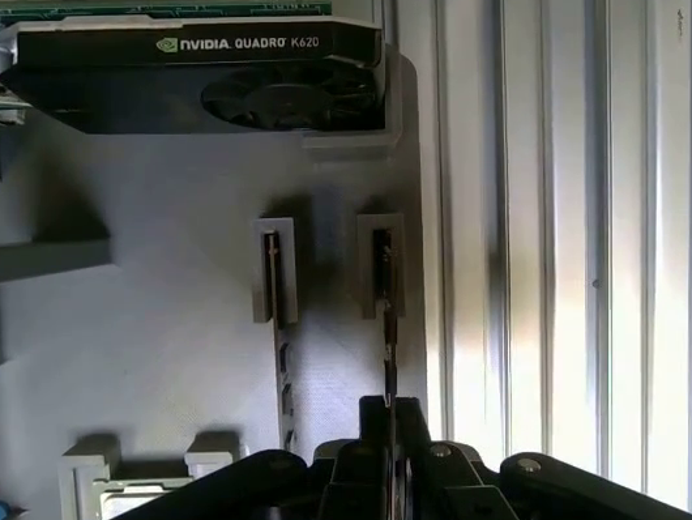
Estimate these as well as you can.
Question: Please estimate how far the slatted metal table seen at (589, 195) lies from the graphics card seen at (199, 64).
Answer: 14.8cm

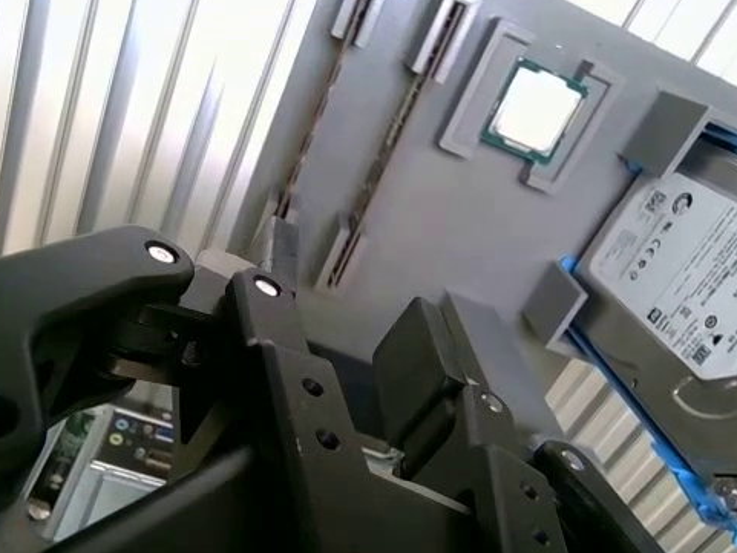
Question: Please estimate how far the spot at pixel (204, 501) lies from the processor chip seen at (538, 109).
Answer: 25.1cm

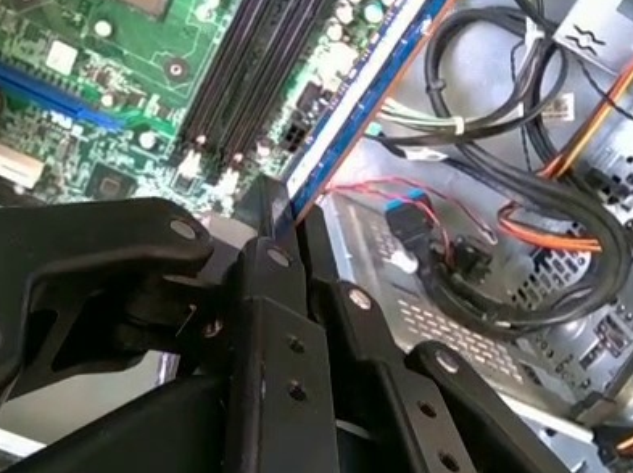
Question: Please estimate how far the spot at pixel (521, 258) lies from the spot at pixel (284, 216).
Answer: 25.9cm

